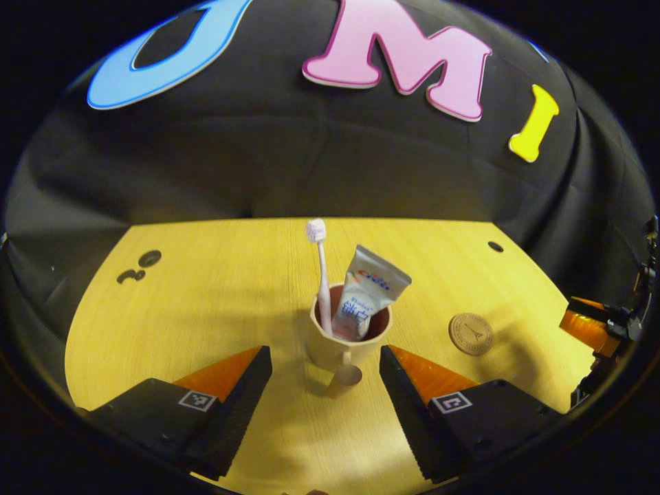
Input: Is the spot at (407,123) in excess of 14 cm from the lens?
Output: yes
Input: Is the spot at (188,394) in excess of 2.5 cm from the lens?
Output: yes
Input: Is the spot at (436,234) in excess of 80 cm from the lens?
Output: no
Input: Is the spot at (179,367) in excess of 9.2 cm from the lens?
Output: yes
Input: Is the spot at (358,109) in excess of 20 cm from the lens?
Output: yes
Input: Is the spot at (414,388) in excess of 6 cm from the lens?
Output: yes
